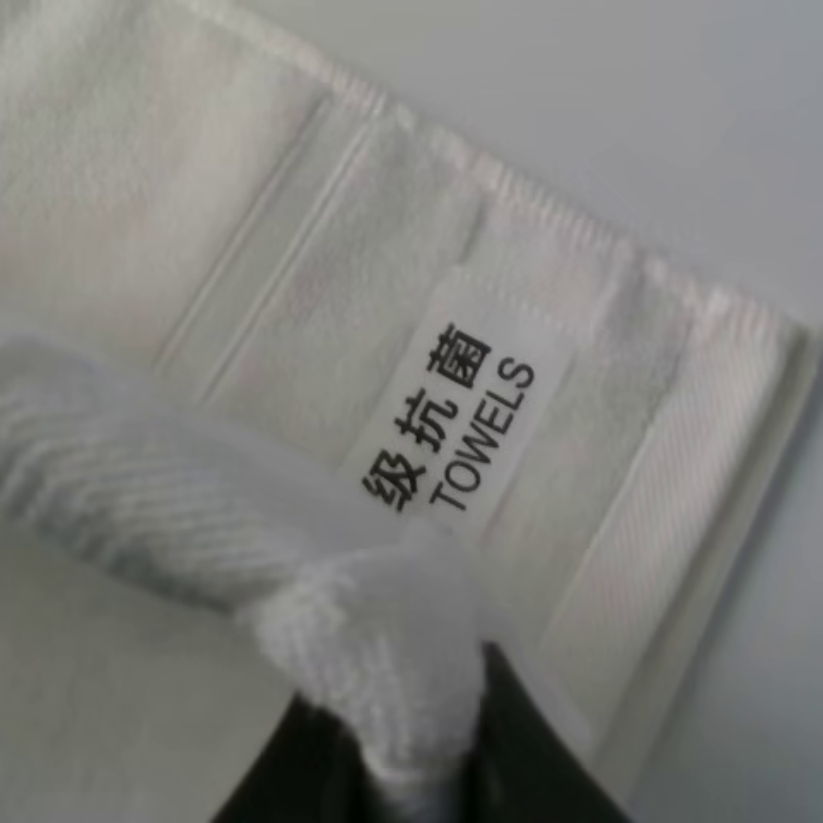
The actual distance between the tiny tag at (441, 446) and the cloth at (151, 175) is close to 82 mm.
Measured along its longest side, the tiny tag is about 49 mm.
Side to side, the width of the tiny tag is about 29 mm.
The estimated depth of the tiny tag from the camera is 201 mm.
